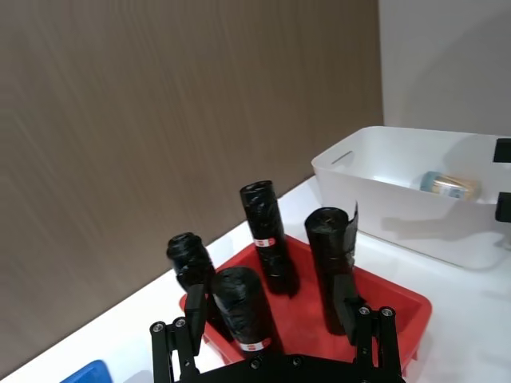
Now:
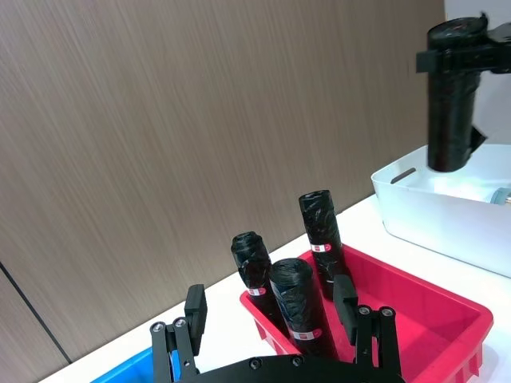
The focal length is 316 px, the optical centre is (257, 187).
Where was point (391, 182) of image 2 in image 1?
[331, 165]
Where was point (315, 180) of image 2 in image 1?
[254, 166]
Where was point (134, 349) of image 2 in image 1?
[57, 369]
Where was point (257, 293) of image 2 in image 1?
hidden
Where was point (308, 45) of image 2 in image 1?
[244, 19]
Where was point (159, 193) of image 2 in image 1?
[76, 189]
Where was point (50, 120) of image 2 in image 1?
out of view
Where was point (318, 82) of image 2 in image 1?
[255, 61]
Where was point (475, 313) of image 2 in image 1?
[416, 304]
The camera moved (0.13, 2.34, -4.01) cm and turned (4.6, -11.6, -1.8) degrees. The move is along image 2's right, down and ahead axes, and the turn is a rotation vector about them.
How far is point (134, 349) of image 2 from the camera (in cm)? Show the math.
In image 1: (57, 369)
Lens distortion: small
With the camera's turn undone = (57, 369) rotated by (-4.6, 11.6, 1.8) degrees = (125, 378)
Disparity in y = 378 − 349 = 29 px
Pixels from centre = 378 − 187 = 191 px
Depth = (focal length × move down − pixels from centre × move ahead) ÷ disparity = (316 × 2.34 − 191 × (-4.01)) ÷ 29 = (739.44 − (-765.91)) ÷ 29 = 1505.35 ÷ 29 = 51.9 cm
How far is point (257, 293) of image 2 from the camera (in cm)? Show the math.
In image 1: hidden, so can't triangulate
Depth by eye ≈ 40.5 cm
